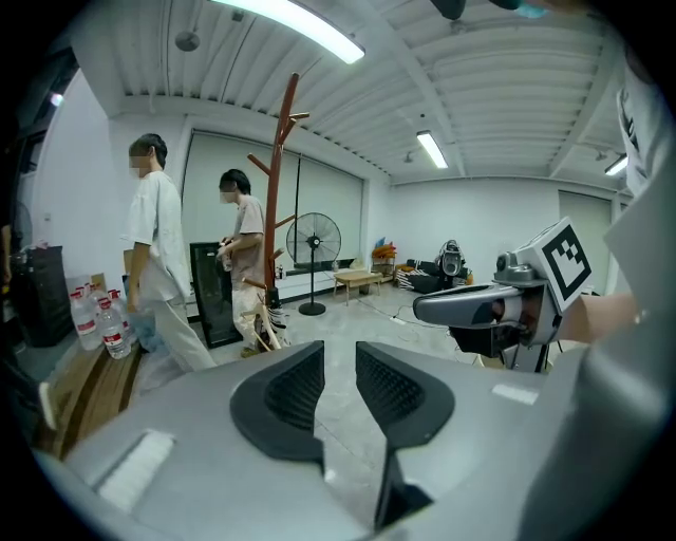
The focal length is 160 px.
pixel (266, 257) depth: 1.6 ft
pixel (414, 215) depth value: 12.1 ft
closer to viewer the stand @ (271, 201) vs pixel (443, 199): the stand @ (271, 201)
depth at pixel (356, 257): 12.6 ft
measured depth of pixel (212, 306): 4.1 ft
pixel (230, 171) depth (from camera): 3.2 ft
pixel (353, 173) depth estimate: 10.7 ft
